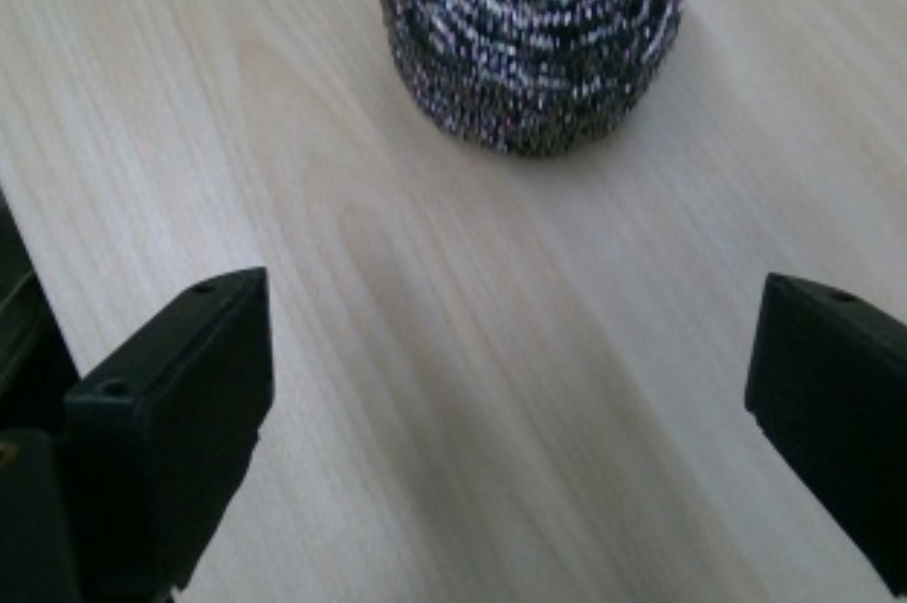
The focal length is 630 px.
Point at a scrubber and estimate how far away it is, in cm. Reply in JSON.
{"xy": [534, 18], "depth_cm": 11.4}
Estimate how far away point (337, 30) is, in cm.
15.7
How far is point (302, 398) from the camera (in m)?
0.138
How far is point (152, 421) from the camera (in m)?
0.062
